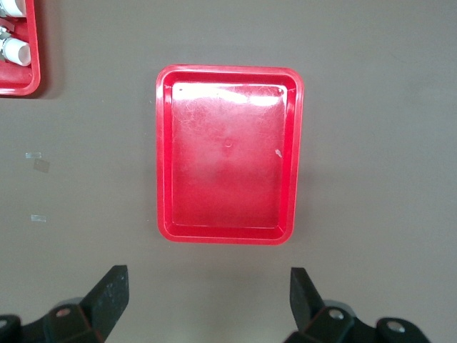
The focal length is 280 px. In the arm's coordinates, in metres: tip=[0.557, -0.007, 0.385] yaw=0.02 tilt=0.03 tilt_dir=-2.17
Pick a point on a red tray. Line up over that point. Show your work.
Red tray: pixel (228, 164)
Going straight down, the gripper lands at: (226, 174)
Error right in the image ~ 0.004 m
Error up in the image ~ 0.020 m
Image right, in the arm's axes = (cos(yaw), sin(yaw)) = (cos(0.02), sin(0.02)) = (1.000, 0.020)
Image up, in the arm's axes = (-sin(yaw), cos(yaw)) = (-0.020, 1.000)
Move = error right * image right + error up * image up = 0.004 * (1.000, 0.020) + 0.020 * (-0.020, 1.000) = (0.004, 0.020) m
Goal = tip + move = (0.557, -0.007) + (0.004, 0.020) = (0.561, 0.013) m
Distance to move = sqrt(0.004**2 + 0.020**2) = 0.02040 m
Lined up to begin with (within 0.02 m)? 0.02040 >= 0.02, so no
